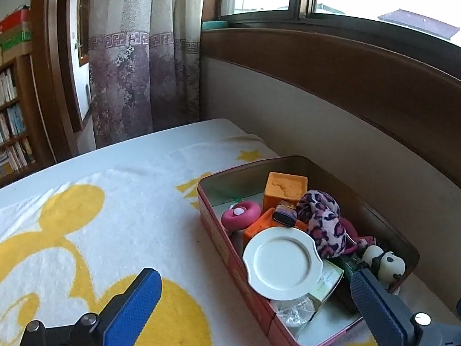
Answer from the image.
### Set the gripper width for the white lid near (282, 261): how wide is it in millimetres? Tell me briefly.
Probably around 60 millimeters.

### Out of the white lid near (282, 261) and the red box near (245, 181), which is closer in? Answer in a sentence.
The white lid sits closer.

